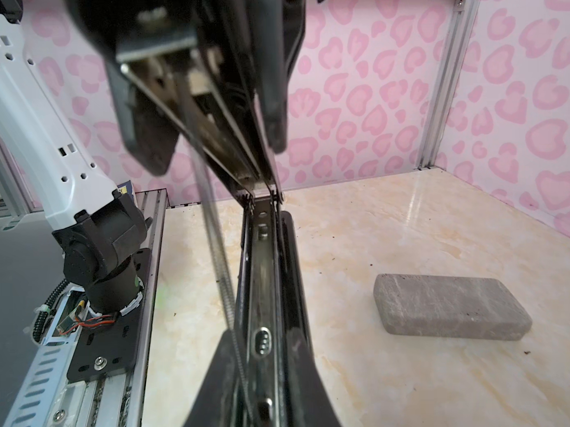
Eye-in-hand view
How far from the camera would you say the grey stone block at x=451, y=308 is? 0.332 meters
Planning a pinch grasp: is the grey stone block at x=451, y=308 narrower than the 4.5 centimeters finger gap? No
